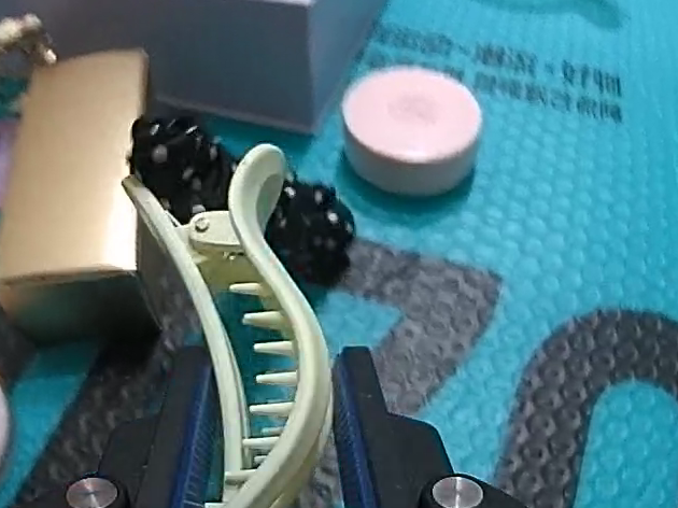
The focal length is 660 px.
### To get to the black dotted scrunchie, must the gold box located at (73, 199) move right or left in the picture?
Right

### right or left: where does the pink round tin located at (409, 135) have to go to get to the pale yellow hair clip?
Left

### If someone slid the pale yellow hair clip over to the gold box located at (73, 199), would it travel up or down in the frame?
Up

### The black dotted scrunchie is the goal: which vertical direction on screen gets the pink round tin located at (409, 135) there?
Down

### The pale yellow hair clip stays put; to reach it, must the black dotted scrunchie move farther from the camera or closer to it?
Closer

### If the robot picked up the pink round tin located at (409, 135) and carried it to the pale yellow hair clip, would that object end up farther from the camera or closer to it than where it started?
Closer

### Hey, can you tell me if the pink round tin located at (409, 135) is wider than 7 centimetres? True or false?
False

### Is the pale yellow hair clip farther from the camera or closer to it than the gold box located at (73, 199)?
Closer

